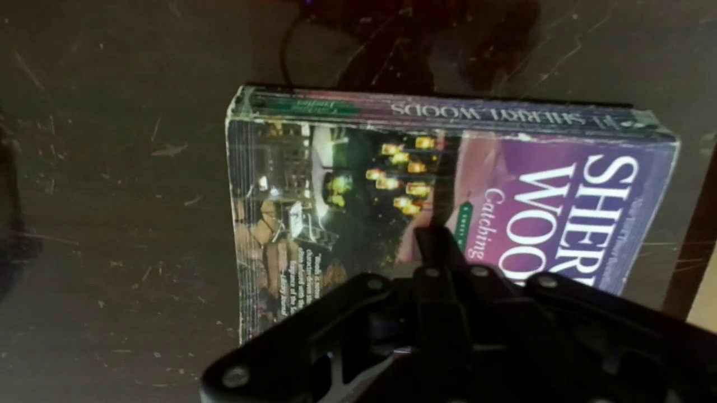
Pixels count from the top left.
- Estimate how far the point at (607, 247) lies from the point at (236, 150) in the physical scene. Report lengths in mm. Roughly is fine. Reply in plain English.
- Measured point to point, the point at (236, 150) and the point at (607, 247) are 153 millimetres apart.
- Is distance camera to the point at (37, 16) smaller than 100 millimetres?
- no
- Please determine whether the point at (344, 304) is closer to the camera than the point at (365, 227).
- yes
